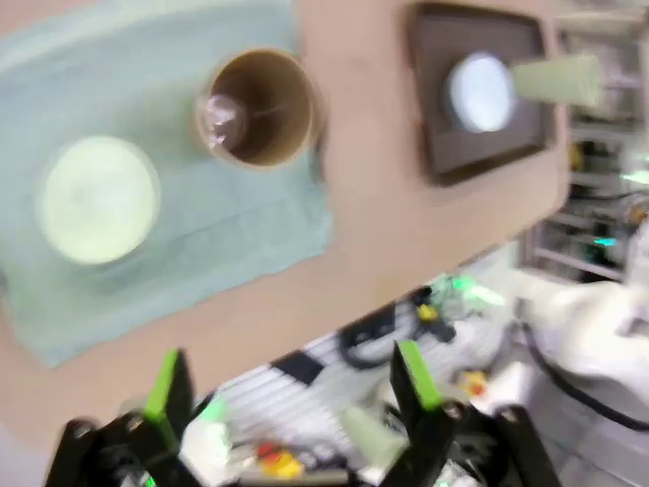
If I'm looking through this camera, how far away is the spot at pixel (x=32, y=402)? No need to be exact.
about 0.34 m
I'd like to know the distance between the spot at pixel (x=506, y=352) and the spot at pixel (x=579, y=304). No need to be exact.
about 0.48 m
Report the depth value at the spot at pixel (x=579, y=304). No need to be exact.
about 0.66 m
